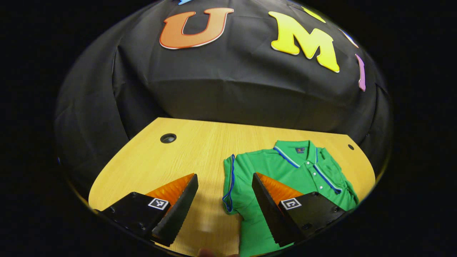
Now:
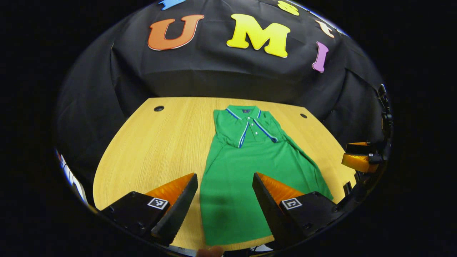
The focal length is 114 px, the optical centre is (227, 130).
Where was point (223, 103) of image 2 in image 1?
[265, 136]
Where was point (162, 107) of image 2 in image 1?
[175, 135]
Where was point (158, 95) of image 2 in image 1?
[171, 114]
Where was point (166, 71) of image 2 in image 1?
[182, 80]
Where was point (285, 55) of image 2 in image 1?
[337, 70]
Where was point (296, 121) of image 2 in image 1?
[347, 156]
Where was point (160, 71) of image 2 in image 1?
[174, 80]
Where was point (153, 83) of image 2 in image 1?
[163, 96]
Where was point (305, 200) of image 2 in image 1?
on the gripper
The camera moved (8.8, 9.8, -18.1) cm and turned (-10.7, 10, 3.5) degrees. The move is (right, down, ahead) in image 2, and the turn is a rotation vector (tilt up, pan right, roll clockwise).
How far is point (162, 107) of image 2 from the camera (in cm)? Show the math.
Same point in image 1: (175, 135)
Lens distortion: too large to triangulate
Depth by eye ≈ 47.0 cm
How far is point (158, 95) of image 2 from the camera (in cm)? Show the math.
Same point in image 1: (171, 114)
Lens distortion: too large to triangulate
Depth by eye ≈ 53.5 cm
